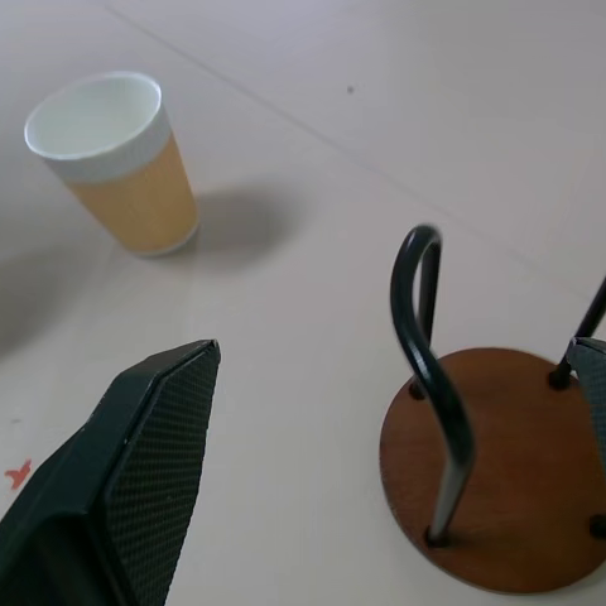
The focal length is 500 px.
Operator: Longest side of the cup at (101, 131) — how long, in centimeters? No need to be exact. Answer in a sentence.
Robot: In the real world, the longest dimension of the cup at (101, 131) is about 10 centimeters.
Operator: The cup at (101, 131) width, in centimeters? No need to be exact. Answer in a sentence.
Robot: From the image, the width of the cup at (101, 131) is estimated at 6 centimeters.
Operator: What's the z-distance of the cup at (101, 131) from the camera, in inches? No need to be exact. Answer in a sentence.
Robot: The distance between the lens and the cup at (101, 131) is 11 inches.
